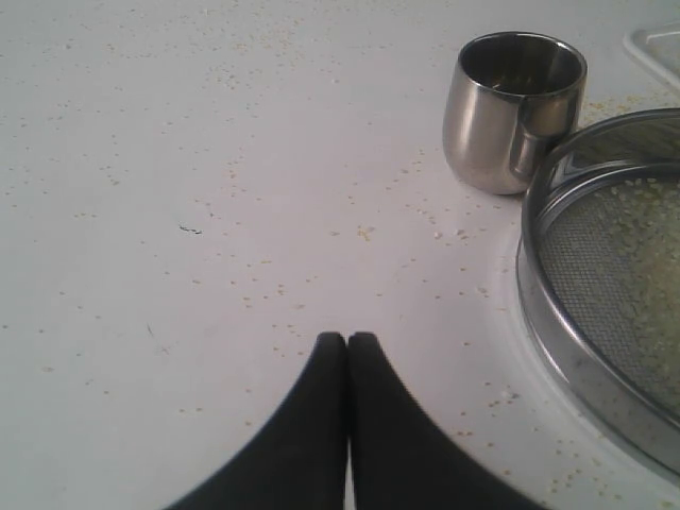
The breadth of the small steel cup at pixel <534, 98> is about 7 centimeters.
